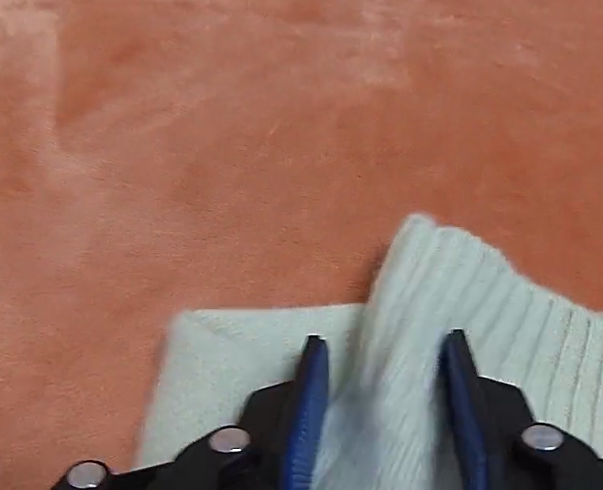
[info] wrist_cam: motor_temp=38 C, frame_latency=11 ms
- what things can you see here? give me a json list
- ["pale ribbed knit fabric", "orange fuzzy cloth surface", "black gripper fingers with blue pads"]
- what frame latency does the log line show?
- the log shows a frame latency of 11 ms.
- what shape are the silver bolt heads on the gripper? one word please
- round
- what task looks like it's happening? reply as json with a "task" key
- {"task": "handling or folding a knit garment"}
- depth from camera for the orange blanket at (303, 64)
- approximately 20.3 centimetres
